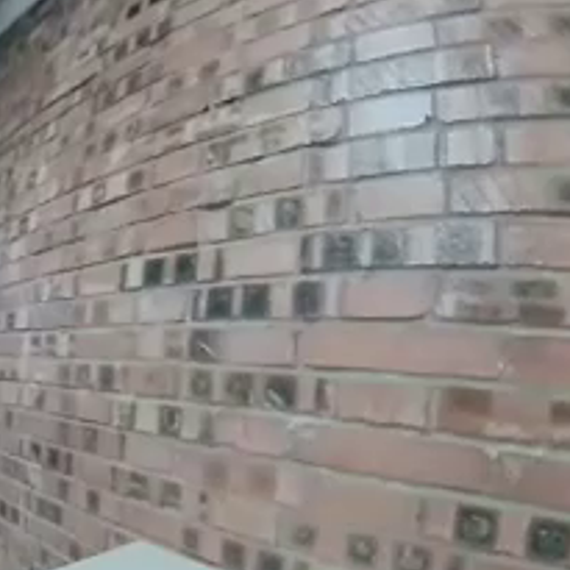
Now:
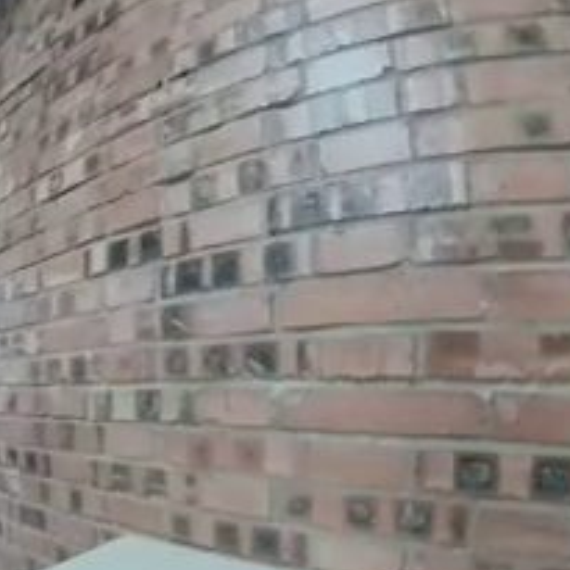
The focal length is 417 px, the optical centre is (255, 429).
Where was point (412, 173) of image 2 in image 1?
[444, 227]
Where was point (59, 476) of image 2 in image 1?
[79, 476]
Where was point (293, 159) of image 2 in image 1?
[329, 200]
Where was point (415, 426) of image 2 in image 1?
[422, 475]
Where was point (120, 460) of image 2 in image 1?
[139, 469]
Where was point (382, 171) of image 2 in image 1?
[414, 221]
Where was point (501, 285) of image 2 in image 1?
[519, 347]
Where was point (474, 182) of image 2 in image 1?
[503, 242]
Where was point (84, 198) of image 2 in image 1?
[125, 212]
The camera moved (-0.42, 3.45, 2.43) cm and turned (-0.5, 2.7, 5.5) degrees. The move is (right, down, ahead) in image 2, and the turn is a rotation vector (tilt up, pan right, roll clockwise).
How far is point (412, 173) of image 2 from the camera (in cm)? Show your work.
In image 1: (444, 227)
Lens distortion: too large to triangulate
Depth by eye ≈ 41.7 cm
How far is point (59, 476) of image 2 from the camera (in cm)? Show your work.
In image 1: (79, 476)
Lens distortion: too large to triangulate
Depth by eye ≈ 78.4 cm
